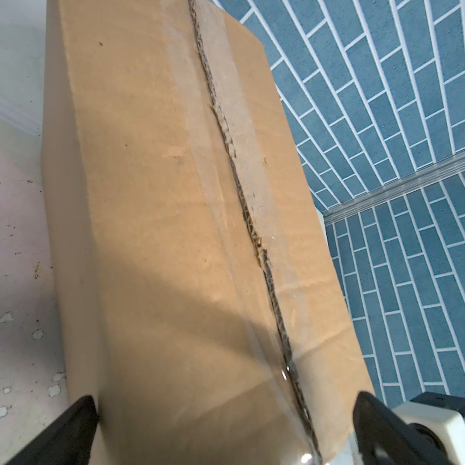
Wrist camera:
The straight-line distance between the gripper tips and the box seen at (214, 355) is 19 millimeters.
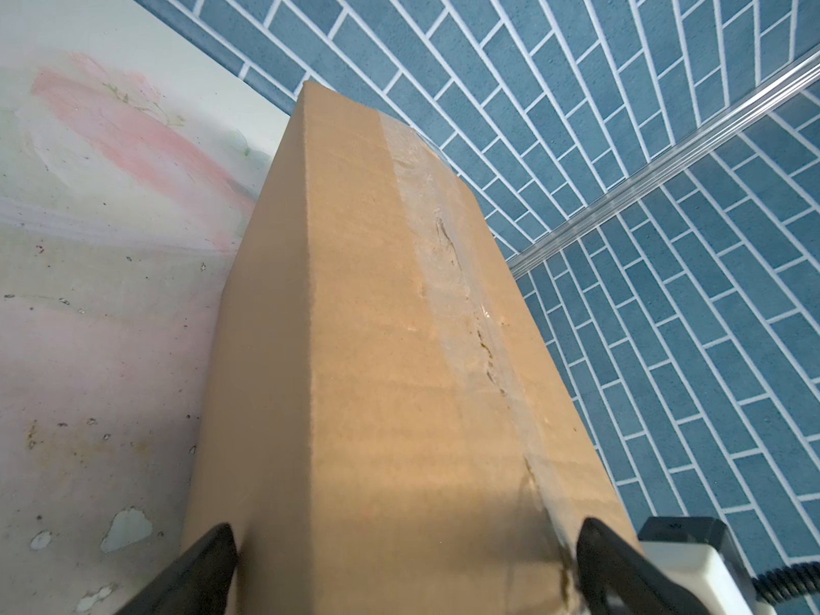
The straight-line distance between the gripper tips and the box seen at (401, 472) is 22 millimeters.
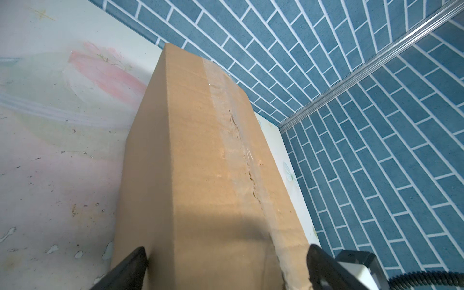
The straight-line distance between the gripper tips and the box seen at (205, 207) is 27 millimeters.
